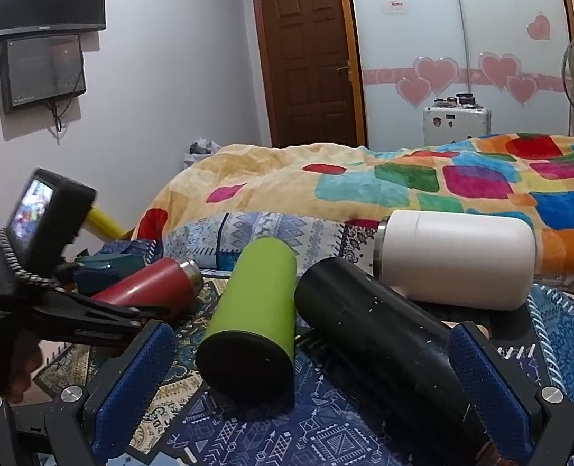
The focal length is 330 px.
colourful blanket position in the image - [425, 191]
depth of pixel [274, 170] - 32 inches
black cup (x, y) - [388, 350]
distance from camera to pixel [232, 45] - 93 inches
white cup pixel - [456, 257]
